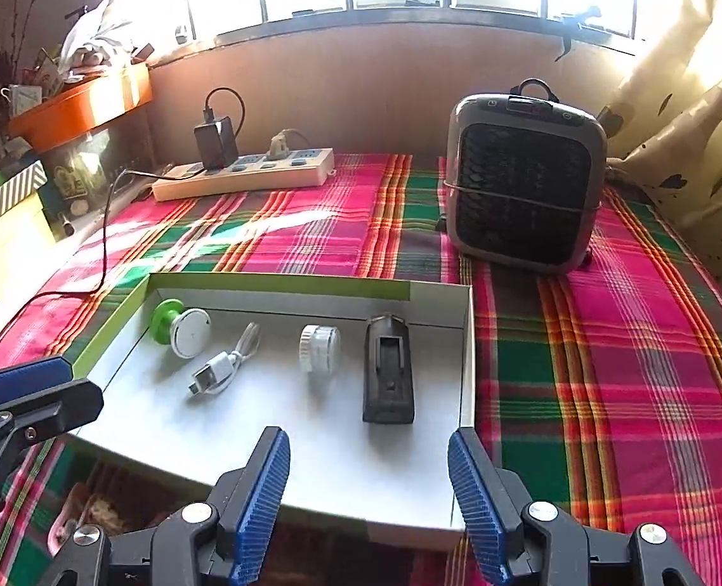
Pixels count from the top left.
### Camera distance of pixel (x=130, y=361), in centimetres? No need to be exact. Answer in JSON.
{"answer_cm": 25}

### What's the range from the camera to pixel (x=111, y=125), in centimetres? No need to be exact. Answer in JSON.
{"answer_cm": 51}

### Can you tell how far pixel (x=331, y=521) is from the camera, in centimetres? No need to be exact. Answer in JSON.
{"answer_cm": 13}

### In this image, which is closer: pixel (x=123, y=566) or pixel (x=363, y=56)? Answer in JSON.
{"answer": "pixel (x=123, y=566)"}

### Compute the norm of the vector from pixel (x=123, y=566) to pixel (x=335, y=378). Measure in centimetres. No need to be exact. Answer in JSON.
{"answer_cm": 17}

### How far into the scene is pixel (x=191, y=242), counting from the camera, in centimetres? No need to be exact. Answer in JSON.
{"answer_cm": 38}

